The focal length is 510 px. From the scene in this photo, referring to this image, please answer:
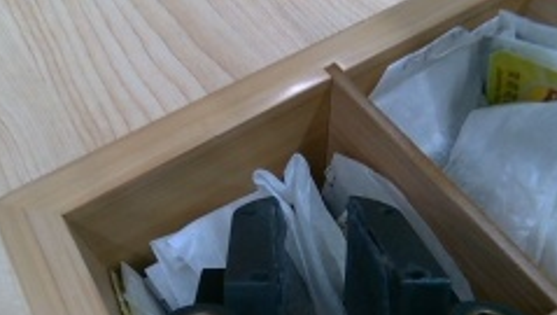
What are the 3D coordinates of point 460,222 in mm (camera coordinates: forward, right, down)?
(100, 36, 13)

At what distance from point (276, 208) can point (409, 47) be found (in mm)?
60

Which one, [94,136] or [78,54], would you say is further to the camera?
[78,54]

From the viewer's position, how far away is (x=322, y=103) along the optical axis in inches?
4.82

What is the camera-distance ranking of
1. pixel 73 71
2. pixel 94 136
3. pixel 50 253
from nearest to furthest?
pixel 50 253 < pixel 94 136 < pixel 73 71

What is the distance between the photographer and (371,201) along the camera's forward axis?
105 millimetres

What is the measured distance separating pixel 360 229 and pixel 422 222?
0.03 m

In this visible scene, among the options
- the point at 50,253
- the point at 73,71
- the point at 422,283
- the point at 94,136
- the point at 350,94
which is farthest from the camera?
the point at 73,71

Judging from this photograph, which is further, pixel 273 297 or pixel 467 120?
pixel 467 120

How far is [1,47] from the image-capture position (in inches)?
9.49

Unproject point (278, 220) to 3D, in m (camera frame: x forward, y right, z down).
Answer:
(0.091, 0.000, 0.011)

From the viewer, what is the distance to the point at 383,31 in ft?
0.42

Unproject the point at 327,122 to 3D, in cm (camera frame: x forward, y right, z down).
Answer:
(12.7, 1.2, -0.8)

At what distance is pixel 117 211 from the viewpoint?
0.350 ft

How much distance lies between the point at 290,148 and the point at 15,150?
0.14 meters

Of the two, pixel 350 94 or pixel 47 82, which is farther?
pixel 47 82

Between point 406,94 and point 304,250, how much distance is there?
58 mm

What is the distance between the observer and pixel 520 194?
0.11m

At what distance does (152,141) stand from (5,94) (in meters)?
0.15

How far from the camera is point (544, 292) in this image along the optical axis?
0.286 feet

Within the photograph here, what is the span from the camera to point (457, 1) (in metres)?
0.13

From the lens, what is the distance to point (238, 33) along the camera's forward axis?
0.24m

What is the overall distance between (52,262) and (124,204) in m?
0.02
